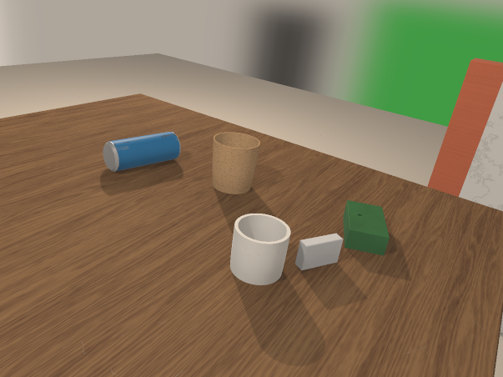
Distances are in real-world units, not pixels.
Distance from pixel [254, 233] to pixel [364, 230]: 16.3 cm
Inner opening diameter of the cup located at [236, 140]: 7.5 cm
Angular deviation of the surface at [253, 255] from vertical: 0 degrees
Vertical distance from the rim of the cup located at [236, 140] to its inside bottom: 8.2 cm
